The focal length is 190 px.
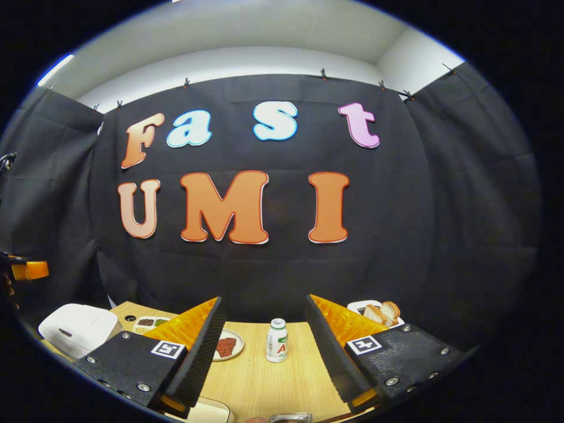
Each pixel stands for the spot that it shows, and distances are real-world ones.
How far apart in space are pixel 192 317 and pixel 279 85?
102.1cm

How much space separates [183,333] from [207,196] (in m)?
0.703

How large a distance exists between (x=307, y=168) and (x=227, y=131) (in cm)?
38.5

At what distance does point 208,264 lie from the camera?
73.2 cm

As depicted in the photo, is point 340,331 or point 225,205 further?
point 225,205

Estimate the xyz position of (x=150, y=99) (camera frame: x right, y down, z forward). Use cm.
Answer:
(-70.8, -73.3, 68.4)

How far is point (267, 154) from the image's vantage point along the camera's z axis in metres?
0.737

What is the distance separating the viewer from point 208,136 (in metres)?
0.718

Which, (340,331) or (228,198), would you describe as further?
(228,198)

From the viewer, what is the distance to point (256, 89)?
0.732 meters

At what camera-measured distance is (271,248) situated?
743 millimetres

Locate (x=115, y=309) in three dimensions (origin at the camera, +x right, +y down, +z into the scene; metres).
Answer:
(-0.816, 0.564, 0.535)

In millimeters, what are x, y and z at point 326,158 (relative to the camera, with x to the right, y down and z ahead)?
(192, -248, 750)

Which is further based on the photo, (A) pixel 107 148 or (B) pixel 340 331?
(A) pixel 107 148

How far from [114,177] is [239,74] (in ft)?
3.031

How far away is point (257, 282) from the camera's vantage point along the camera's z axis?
2.425 feet

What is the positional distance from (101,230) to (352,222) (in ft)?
4.120

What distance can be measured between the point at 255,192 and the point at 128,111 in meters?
0.954

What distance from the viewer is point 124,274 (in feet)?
2.352

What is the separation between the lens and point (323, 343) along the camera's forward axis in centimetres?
8.7

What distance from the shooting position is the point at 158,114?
0.697 metres
